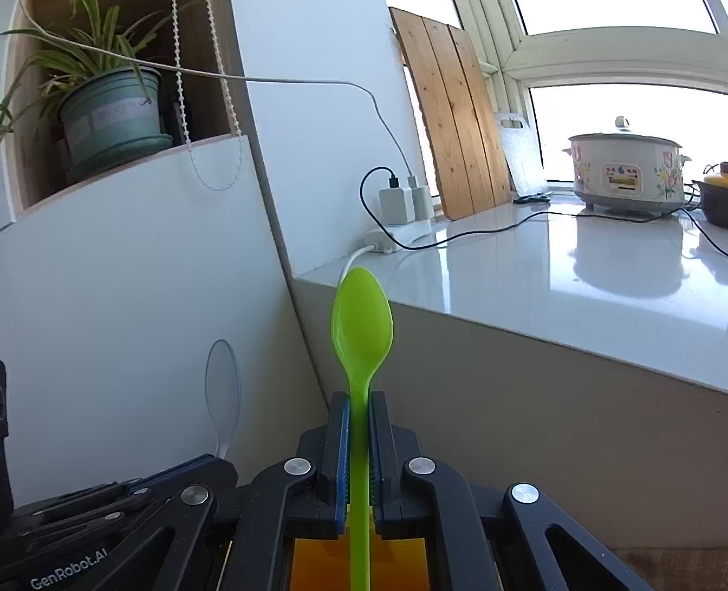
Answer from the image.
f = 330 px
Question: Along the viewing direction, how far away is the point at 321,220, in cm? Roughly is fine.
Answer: Approx. 44 centimeters

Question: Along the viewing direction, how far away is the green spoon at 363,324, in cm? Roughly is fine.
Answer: Approx. 12 centimeters

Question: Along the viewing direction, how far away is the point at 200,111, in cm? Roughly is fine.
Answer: Approx. 38 centimeters

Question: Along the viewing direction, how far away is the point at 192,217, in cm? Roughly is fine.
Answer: Approx. 34 centimeters

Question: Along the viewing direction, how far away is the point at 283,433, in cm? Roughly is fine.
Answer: Approx. 47 centimeters

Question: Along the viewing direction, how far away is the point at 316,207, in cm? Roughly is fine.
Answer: Approx. 43 centimeters

